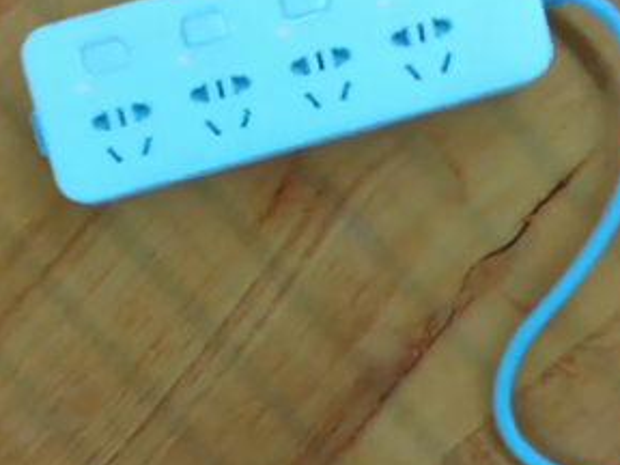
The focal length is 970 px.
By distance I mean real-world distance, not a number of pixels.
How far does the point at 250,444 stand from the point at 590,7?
0.237 metres

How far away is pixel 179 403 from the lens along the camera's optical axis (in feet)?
1.421

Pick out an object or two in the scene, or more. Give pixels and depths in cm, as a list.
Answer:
- white power strip [285,54]: 39.9 cm

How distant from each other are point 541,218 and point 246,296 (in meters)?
0.134

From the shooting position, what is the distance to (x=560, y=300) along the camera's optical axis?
1.381 feet

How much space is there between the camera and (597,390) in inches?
17.06

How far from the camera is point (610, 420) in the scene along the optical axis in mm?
434

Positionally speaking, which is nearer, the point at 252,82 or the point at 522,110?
the point at 252,82

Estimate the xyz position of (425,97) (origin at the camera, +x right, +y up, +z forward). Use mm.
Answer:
(47, 55, 400)

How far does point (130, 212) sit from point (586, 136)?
20.3 centimetres

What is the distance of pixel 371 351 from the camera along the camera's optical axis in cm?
43.3

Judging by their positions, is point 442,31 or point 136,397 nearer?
point 442,31

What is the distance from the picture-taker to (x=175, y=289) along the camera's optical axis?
43.1 cm

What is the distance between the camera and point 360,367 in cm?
43.3

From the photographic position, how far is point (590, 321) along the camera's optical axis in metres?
0.432

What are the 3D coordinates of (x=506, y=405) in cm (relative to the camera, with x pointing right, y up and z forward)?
(8.6, -7.6, 42.7)

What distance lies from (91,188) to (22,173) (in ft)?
0.158
